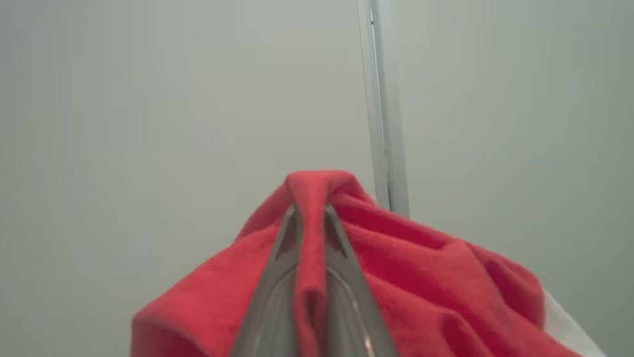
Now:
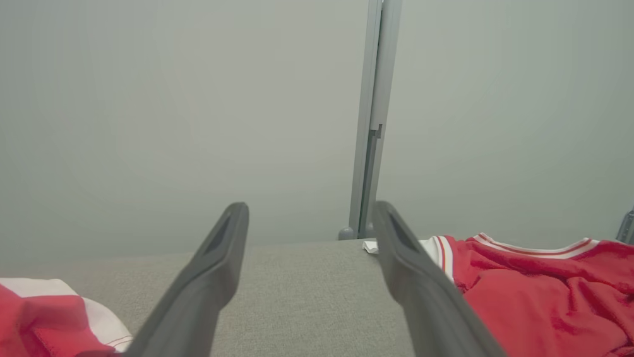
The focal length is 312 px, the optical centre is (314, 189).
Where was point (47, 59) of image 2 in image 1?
[40, 295]
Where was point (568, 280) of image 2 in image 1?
out of view
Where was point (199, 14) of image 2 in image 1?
[208, 224]
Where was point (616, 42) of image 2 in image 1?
[622, 167]
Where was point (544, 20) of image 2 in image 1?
[547, 164]
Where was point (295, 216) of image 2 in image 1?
out of view
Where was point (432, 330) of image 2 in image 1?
on the gripper
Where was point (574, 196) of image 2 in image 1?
out of view
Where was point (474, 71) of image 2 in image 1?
[496, 224]
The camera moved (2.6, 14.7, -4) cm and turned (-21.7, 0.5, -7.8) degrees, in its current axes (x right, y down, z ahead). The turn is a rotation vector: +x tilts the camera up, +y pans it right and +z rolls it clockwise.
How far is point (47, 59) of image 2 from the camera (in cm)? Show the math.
In image 1: (40, 295)
Lens distortion: too large to triangulate
Estimated depth ≈ 50.7 cm
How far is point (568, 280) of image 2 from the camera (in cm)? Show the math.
In image 1: out of view, so can't triangulate
Estimated depth ≈ 34.0 cm
